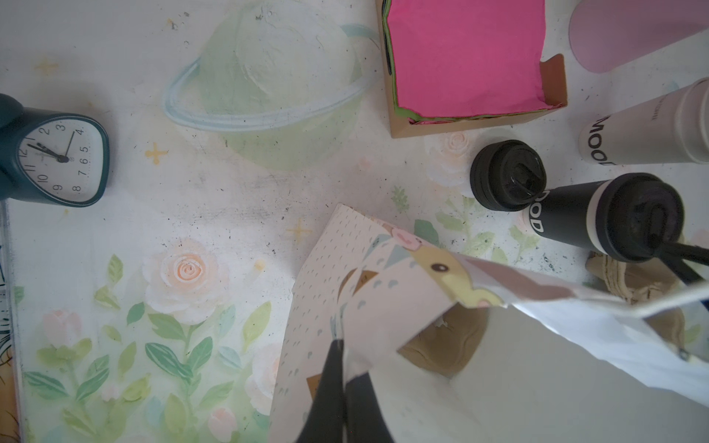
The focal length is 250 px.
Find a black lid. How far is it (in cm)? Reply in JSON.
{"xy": [508, 174], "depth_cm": 31.8}
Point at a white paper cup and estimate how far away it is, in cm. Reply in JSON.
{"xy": [636, 126], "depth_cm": 30.5}
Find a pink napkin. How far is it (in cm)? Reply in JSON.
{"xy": [466, 47], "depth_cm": 29.8}
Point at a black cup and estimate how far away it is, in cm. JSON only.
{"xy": [614, 217], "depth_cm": 25.6}
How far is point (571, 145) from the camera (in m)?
0.38
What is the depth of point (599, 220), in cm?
26.2
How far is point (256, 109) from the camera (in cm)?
30.3
